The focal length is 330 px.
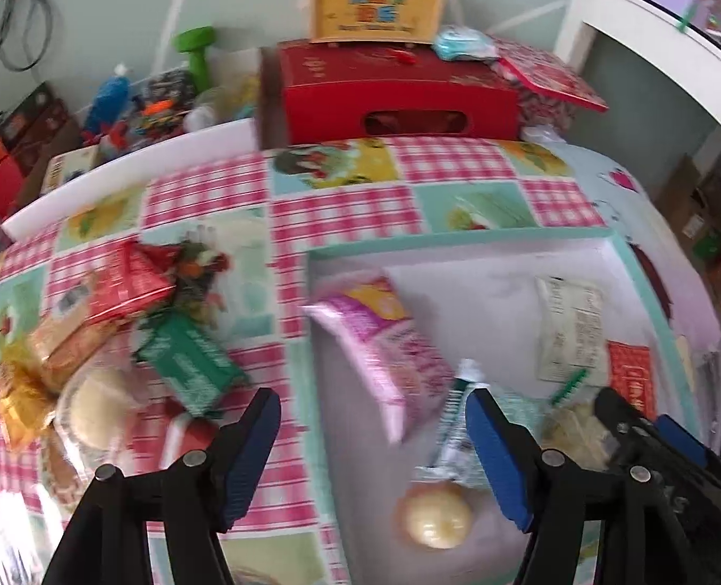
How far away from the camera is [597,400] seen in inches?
5.41

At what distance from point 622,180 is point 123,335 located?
58.9 cm

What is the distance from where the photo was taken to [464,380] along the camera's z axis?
163 millimetres

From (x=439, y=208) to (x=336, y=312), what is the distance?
0.147m

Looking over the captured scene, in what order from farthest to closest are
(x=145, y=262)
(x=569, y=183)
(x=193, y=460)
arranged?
(x=569, y=183) > (x=145, y=262) > (x=193, y=460)

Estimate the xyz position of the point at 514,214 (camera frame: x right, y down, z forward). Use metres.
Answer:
(0.142, -0.074, 0.274)

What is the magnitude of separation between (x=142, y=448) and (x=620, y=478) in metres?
0.247

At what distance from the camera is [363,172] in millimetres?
280

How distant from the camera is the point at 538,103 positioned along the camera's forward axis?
1.396 feet

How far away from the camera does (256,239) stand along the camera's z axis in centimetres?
24.4

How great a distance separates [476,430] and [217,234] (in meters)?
0.232

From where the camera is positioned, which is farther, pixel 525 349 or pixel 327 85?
pixel 327 85

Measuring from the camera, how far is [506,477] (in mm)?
70

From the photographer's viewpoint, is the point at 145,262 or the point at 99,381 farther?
the point at 145,262

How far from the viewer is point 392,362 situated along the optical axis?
16.3 cm

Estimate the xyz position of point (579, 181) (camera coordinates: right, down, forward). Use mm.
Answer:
(257, -136, 307)

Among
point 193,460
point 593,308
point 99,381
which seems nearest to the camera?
point 193,460

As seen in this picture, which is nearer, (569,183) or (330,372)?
(330,372)

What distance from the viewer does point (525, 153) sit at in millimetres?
317

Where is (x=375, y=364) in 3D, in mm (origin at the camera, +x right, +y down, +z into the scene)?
(7, 37, 164)

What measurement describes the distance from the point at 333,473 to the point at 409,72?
43.8cm

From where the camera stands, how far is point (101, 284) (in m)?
0.169

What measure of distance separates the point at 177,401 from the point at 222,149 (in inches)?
9.74
